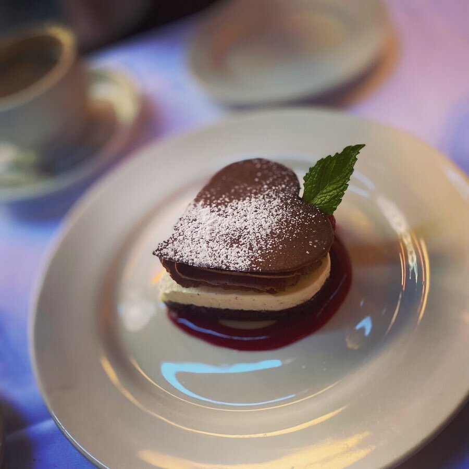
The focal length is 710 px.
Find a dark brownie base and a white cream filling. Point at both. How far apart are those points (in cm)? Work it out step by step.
Dark brownie base: at (248, 313), depth ≈ 35.8 cm
White cream filling: at (245, 296), depth ≈ 34.7 cm
Difference in the image plane ≈ 1.0 cm
Depth difference = 35.8 − 34.7 = 1.1 cm
Straight-line distance = √(difference in the image plane² + depth difference²) = √(1.0² + 1.1²) = 1.5 cm
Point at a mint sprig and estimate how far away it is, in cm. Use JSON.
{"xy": [330, 179], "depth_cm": 32.9}
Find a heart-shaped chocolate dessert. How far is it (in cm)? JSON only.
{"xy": [247, 232], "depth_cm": 33.5}
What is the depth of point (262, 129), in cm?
41.5
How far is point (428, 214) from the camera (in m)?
0.346
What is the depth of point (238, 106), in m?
0.460
